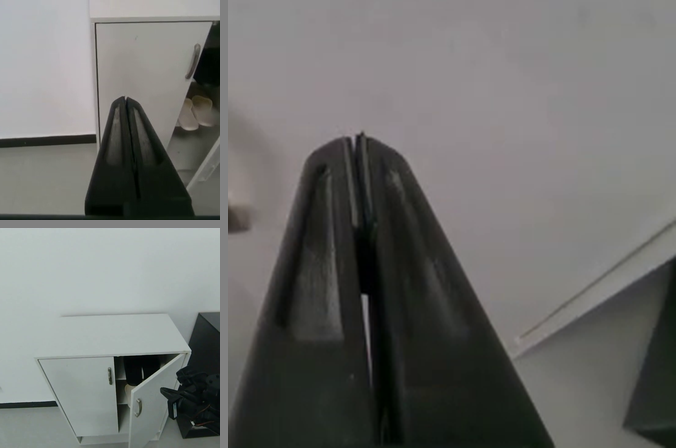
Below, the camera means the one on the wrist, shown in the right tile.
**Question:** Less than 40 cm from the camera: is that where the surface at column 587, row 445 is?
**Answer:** No

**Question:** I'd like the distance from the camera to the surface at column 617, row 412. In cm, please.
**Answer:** 93.2

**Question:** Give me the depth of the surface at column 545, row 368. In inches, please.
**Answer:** 35.8

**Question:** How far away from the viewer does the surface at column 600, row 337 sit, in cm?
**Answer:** 95.8

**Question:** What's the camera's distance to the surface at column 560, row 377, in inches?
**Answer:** 35.9

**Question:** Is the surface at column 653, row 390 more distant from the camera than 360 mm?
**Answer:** Yes

